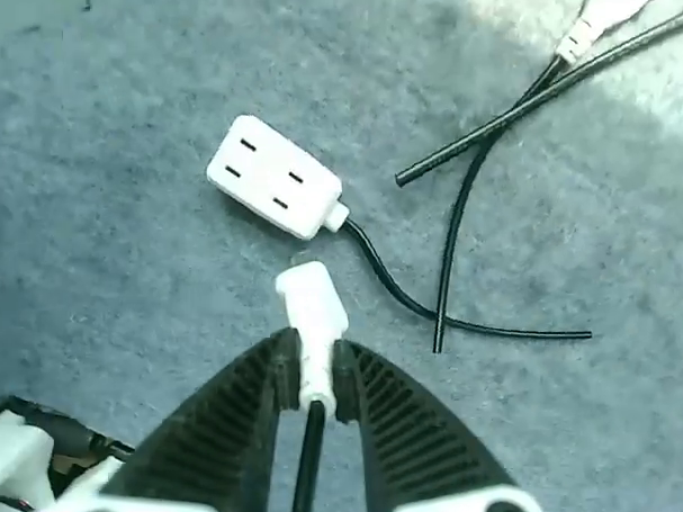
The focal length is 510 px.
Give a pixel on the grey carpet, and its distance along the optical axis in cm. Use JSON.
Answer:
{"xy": [117, 268], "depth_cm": 23.5}

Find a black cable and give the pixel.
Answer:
(522, 99)

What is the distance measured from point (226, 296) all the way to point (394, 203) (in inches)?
3.45

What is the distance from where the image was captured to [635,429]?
238 mm

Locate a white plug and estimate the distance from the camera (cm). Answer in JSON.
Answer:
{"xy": [309, 305], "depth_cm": 14.0}

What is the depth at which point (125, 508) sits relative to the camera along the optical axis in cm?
7.5

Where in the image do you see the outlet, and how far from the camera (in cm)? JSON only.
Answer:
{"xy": [275, 191], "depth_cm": 20.0}

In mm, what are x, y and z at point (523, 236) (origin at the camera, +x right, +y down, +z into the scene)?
(79, -8, 219)

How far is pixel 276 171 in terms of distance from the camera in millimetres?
200

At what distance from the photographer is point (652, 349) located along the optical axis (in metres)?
0.228

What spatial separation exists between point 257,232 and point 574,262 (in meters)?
0.140

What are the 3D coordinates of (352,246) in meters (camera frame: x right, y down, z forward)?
(0.005, -0.004, 0.225)

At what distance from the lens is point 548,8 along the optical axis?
19.8 centimetres

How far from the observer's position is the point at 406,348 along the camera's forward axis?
0.772 feet

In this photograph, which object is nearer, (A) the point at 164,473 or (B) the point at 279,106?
(A) the point at 164,473

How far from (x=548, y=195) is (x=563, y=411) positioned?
10.4 centimetres

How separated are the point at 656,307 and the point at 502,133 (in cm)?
10.5

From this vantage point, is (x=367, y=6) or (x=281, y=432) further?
(x=281, y=432)

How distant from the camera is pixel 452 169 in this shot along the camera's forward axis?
0.705ft

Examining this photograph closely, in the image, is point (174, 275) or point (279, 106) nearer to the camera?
point (279, 106)

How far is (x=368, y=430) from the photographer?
9.6 centimetres
